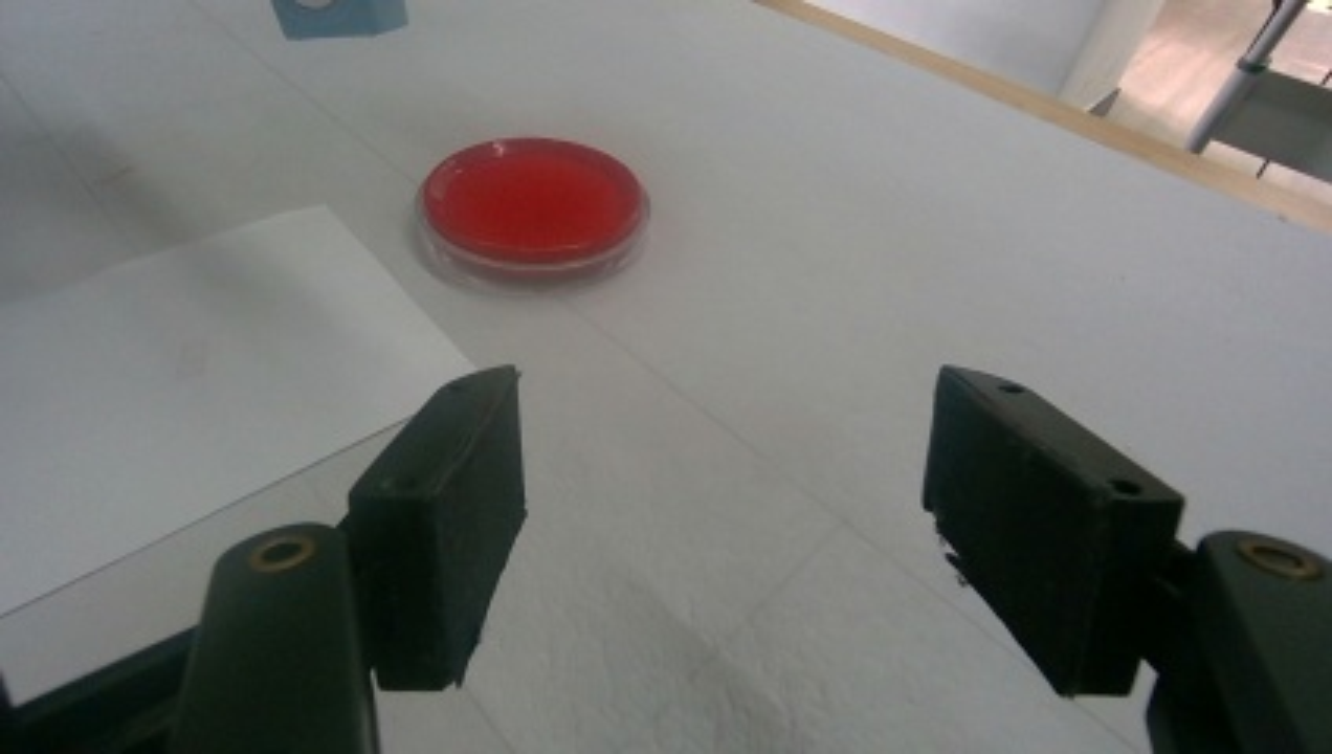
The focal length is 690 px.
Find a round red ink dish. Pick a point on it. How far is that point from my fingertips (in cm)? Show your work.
Where the fingertips would meet: pixel (718, 415), depth: about 11.2 cm
Round red ink dish: pixel (535, 202), depth: about 23.7 cm
Ahead = object depth - fingertip depth = 23.7 - 11.2 = 12.5 cm
Right of the fingertips: about -5.4 cm
Down from the fingertips: about -6.7 cm
Straight-line distance = sqrt(ahead^2 + right^2 + down^2) = sqrt(12.5^2 + (-5.4)^2 + (-6.7)^2) = 15.2 cm
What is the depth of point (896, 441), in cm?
19.5
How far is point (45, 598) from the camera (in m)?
0.139
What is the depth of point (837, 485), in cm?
18.2
